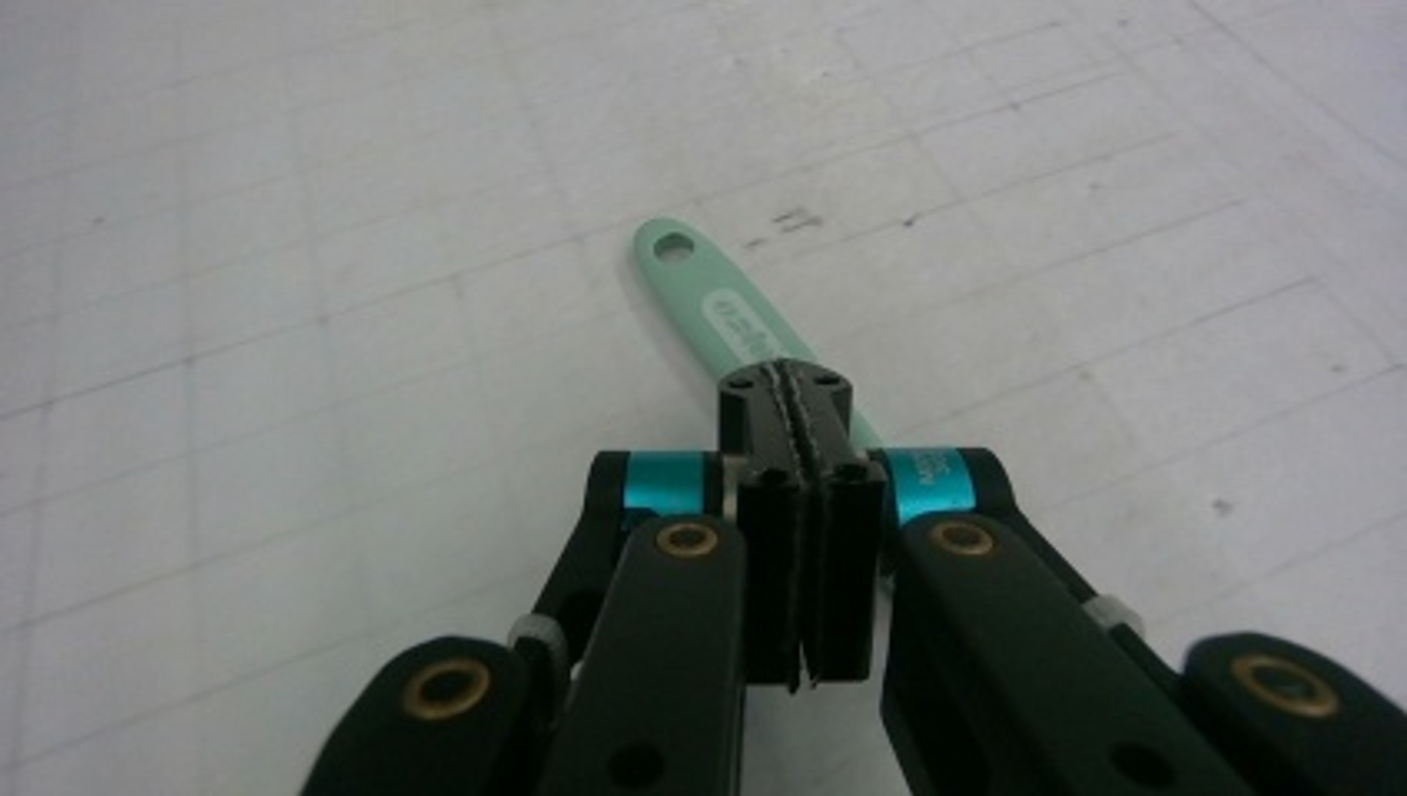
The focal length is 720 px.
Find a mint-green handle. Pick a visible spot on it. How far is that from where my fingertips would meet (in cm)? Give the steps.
Where the fingertips would meet: pixel (759, 439), depth ≈ 11.2 cm
Mint-green handle: pixel (721, 300), depth ≈ 12.5 cm
Forward = object depth - fingertip depth = 12.5 - 11.2 = 1.3 cm
Right of the fingertips ≈ -0.6 cm
Down from the fingertips ≈ -2.3 cm
Straight-line distance = √(forward² + right² + down²) = √(1.3² + (-0.6)² + (-2.3)²) = 2.7 cm
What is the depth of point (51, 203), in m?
0.146
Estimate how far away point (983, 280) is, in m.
0.128
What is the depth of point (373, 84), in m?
0.159
